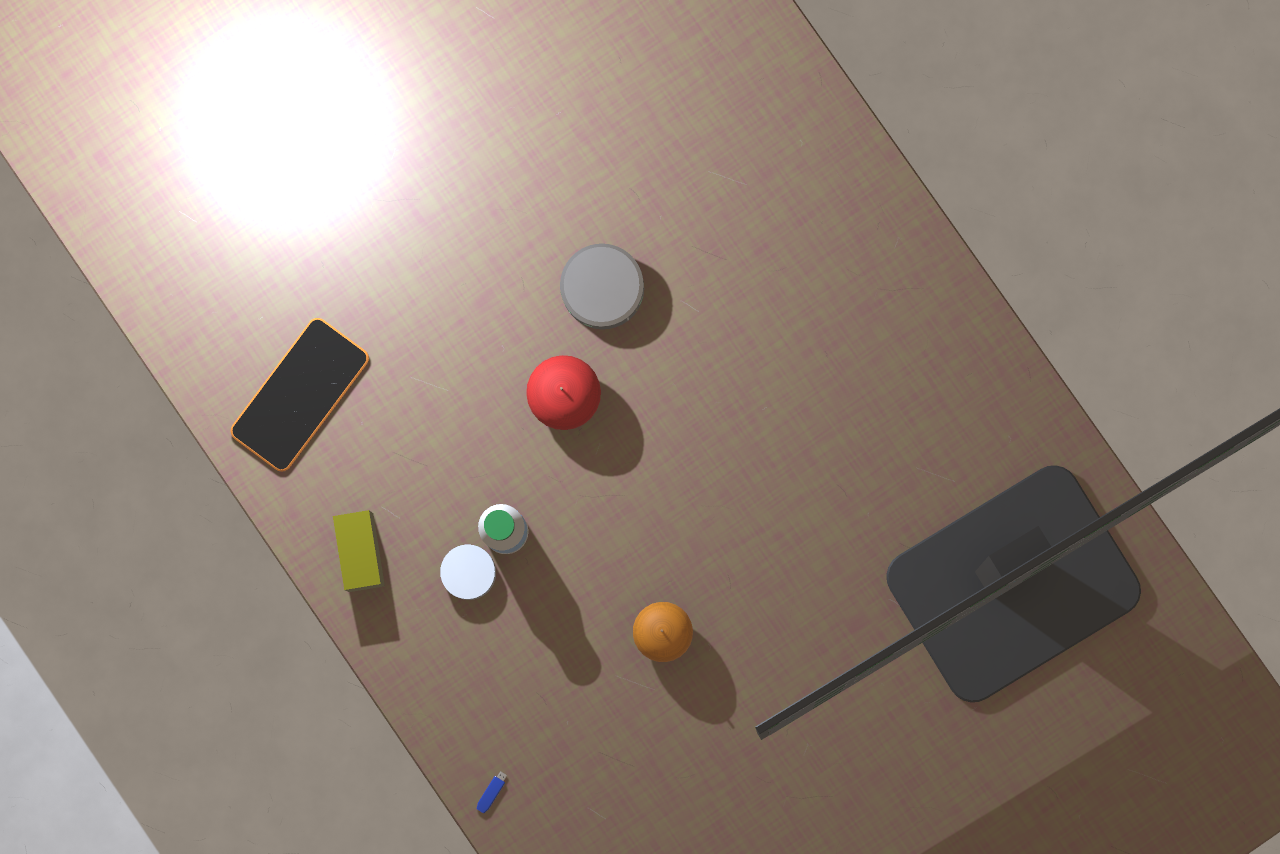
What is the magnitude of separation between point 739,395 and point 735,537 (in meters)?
0.145

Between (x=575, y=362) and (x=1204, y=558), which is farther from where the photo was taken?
(x=1204, y=558)

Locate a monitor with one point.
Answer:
(1028, 606)

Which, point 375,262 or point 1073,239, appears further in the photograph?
point 1073,239

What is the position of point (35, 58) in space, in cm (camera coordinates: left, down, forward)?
(62.6, -38.2, 413.1)

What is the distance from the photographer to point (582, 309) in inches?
159.54

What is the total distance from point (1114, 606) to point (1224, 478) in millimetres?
730

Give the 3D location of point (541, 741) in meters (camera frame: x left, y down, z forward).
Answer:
(0.100, 0.319, 4.048)

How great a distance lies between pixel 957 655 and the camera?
4032 millimetres

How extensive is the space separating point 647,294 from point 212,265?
1.474 ft

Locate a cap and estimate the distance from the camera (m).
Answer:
[468,572], 4.046 m

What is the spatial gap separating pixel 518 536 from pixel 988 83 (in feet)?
3.553

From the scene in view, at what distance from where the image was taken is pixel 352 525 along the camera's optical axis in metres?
4.031

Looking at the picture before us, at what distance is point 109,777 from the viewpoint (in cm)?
473.2

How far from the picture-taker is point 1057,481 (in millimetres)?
4045

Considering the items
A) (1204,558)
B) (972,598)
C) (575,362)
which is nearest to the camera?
(972,598)

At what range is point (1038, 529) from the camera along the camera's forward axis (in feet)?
12.372

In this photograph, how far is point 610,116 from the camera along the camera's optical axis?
13.468 feet

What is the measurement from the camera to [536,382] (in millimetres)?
4022
